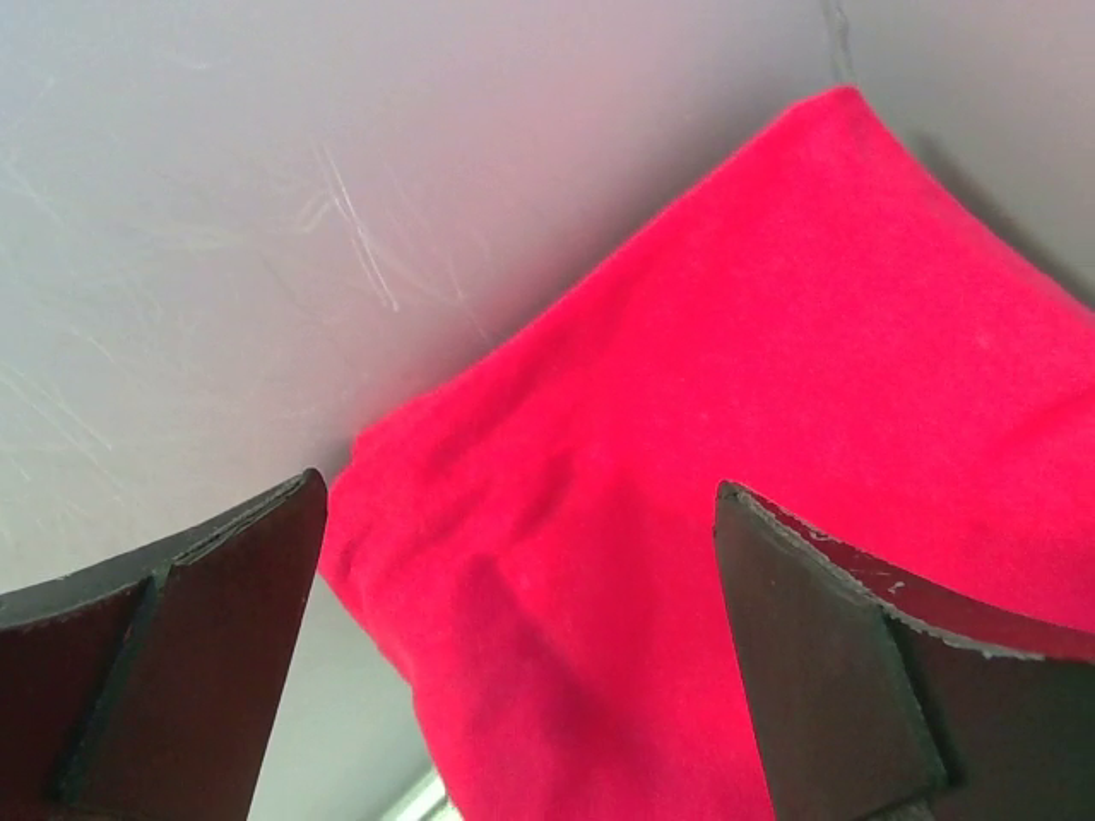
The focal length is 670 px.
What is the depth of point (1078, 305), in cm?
19.2
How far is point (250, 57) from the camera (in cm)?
13.9
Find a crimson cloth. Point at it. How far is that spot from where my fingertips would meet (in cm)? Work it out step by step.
Where the fingertips would meet: at (518, 494), depth ≈ 14.9 cm
Crimson cloth: at (815, 334), depth ≈ 20.6 cm
Forward = object depth - fingertip depth = 20.6 - 14.9 = 5.7 cm
Right of the fingertips ≈ 8.9 cm
Down from the fingertips ≈ -4.2 cm
Distance = sqrt(forward^2 + right^2 + down^2) = sqrt(5.7^2 + 8.9^2 + (-4.2)^2) = 11.4 cm
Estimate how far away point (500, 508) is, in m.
0.21
